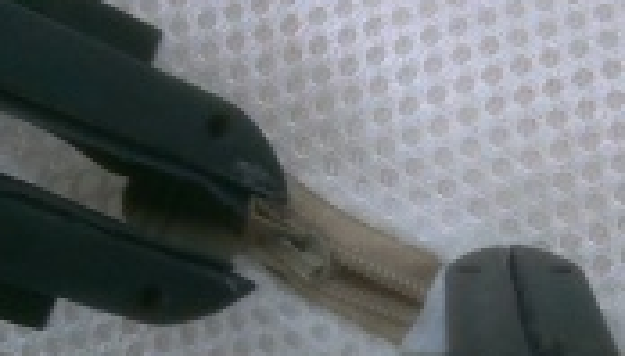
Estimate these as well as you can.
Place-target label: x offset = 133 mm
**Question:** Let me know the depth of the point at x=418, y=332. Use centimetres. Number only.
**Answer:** 10.3

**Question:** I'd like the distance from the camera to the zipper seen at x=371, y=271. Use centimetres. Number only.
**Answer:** 11.3

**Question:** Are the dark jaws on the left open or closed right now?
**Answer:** They look open, with a clear gap between them.

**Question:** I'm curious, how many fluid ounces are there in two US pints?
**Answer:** Two US pints make 32 US fluid ounces.

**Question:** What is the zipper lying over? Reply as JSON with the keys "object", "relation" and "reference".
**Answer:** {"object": "zipper", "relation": "on", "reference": "white surface with a honeycomb-like dot pattern"}

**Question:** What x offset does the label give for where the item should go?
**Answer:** The label gives an x offset of 133 mm.

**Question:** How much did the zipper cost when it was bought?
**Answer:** I can't tell what it cost, because a photo doesn't show that.

